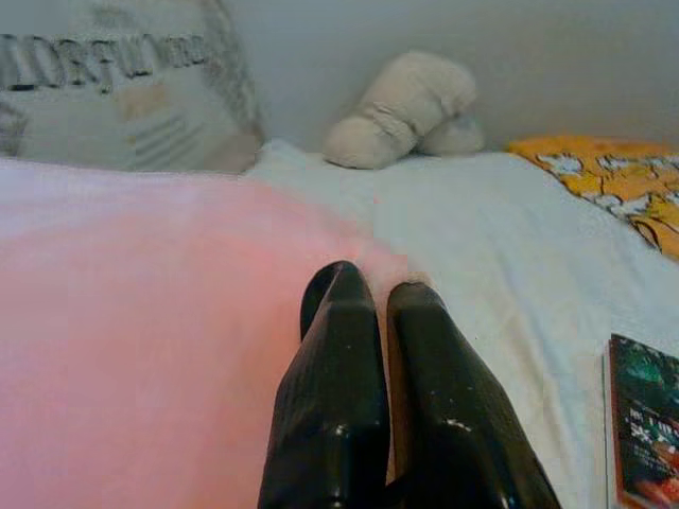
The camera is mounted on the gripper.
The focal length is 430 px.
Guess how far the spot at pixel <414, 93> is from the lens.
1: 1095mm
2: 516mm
1: 1095mm

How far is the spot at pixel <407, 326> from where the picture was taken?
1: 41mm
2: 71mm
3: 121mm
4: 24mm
2: 71mm

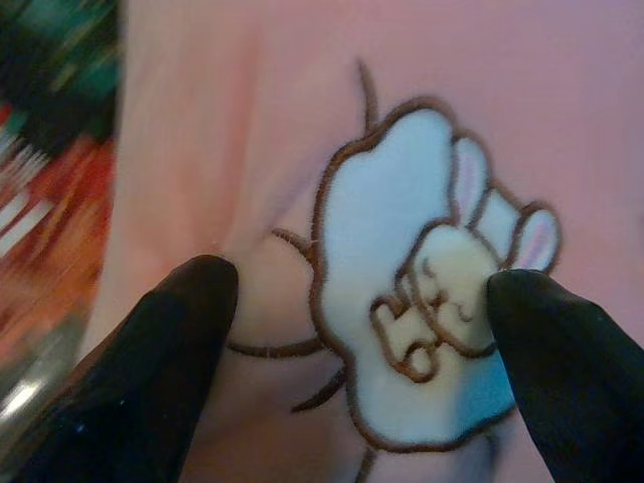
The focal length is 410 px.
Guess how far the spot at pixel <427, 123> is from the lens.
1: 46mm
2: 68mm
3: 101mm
3: 101mm

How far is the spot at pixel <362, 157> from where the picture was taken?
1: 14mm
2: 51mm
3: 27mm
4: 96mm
4: 96mm

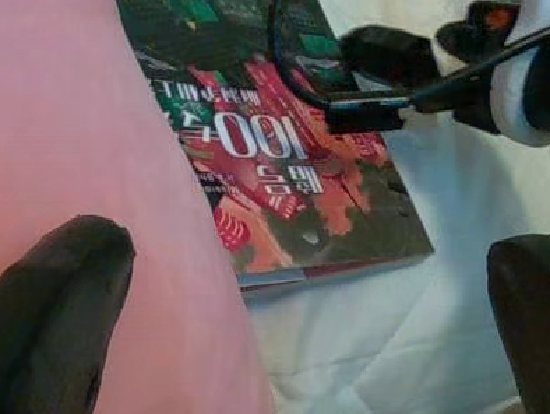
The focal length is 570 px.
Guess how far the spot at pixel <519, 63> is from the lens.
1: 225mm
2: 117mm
1: 225mm

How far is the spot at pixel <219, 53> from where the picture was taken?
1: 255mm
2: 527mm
1: 255mm

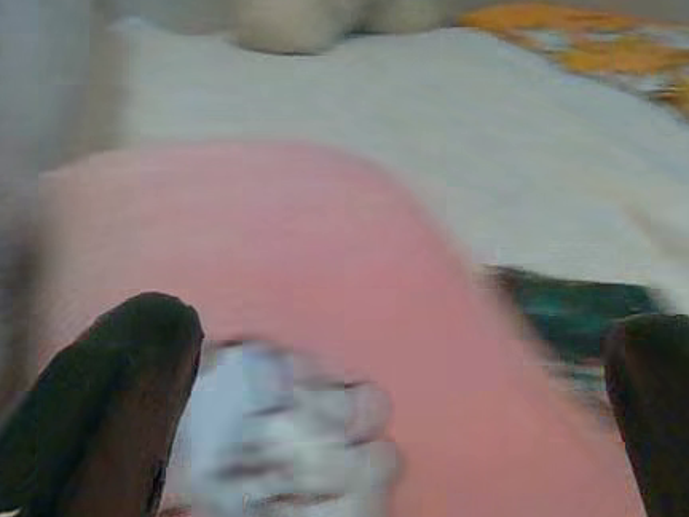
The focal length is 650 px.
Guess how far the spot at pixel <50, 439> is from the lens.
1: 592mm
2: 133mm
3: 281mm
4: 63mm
4: 63mm

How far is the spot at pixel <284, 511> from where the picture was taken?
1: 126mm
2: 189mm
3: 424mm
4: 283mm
2: 189mm

